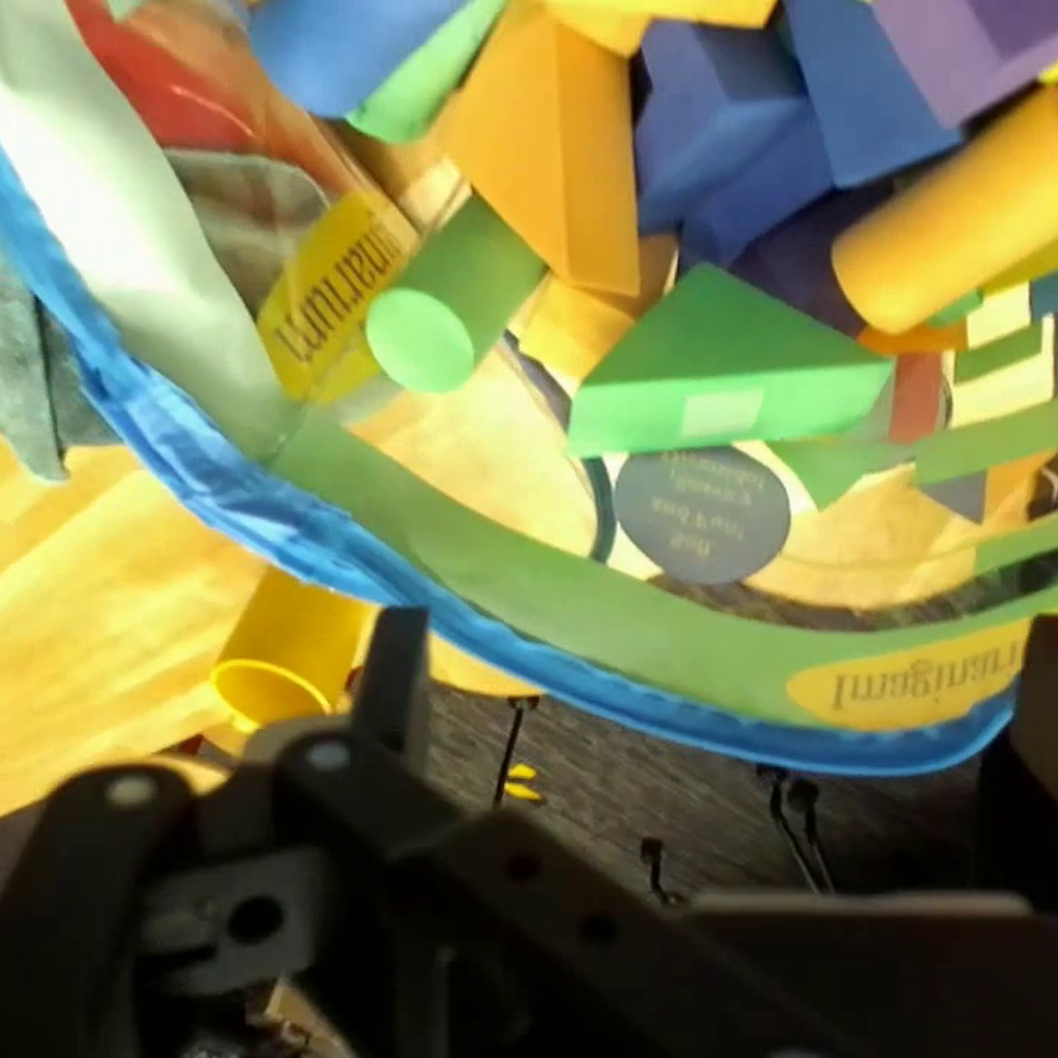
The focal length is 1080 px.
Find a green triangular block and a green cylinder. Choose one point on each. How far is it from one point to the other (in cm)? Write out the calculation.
Green triangular block: at (726, 369), depth ~ 35.4 cm
Green cylinder: at (456, 301), depth ~ 34.8 cm
Offset in the image plane ~ 9.1 cm
Depth offset = 35.4 - 34.8 = 0.6 cm
Straight-line distance = sqrt(offset in the image plane**2 + depth offset**2) = sqrt(9.1**2 + 0.6**2) = 9.1 cm
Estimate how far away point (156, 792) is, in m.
0.104
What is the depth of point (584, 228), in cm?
33.1
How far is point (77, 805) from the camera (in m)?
0.102
